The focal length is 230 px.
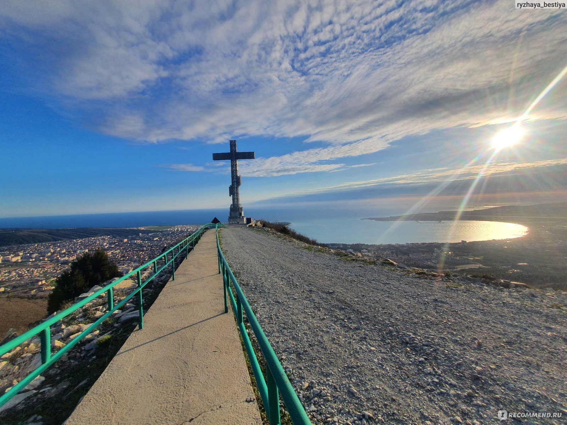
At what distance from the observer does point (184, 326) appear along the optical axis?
4.23 m

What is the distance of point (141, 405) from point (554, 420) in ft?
14.2

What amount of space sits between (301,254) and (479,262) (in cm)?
947

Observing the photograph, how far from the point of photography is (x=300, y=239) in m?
21.9

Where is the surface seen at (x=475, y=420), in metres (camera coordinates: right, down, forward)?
(2.02, 2.19, 2.41)

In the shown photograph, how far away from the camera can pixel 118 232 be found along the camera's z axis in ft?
221

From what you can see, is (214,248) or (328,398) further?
(214,248)

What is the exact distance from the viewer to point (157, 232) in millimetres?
56406

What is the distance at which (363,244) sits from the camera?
2470 cm

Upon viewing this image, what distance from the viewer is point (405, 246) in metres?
21.7

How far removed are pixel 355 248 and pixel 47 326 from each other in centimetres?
1984

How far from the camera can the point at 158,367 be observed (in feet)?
10.0

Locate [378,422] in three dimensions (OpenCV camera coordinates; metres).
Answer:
(0.99, 2.20, 2.39)

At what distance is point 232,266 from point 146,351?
6500 millimetres

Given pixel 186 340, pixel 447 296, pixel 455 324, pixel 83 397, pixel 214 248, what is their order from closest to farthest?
pixel 83 397, pixel 186 340, pixel 455 324, pixel 447 296, pixel 214 248

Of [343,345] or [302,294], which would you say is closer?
[343,345]

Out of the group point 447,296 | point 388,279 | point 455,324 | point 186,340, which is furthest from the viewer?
point 388,279

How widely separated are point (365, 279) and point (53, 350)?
7914mm

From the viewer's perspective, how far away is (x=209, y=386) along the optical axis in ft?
8.73

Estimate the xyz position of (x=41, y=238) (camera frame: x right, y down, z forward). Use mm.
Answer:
(-71282, 7561, 67312)

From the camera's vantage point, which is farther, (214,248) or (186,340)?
(214,248)

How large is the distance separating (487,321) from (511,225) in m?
48.4

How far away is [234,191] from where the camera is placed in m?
40.4
